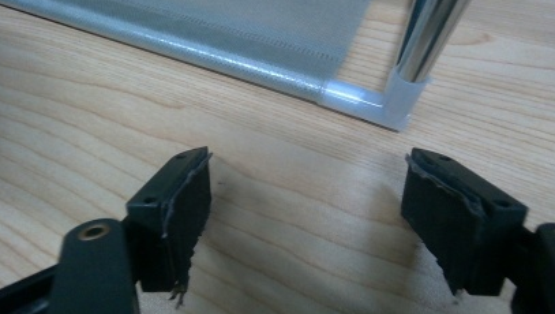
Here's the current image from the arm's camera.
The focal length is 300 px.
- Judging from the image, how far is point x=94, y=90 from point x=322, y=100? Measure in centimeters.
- 10.2 cm
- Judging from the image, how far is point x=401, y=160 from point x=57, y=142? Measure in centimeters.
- 13.9 cm
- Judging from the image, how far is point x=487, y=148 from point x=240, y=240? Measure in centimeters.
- 10.3 cm
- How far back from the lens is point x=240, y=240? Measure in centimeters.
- 10.1 cm
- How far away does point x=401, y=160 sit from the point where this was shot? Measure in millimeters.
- 116 mm
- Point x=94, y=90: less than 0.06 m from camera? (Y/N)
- N
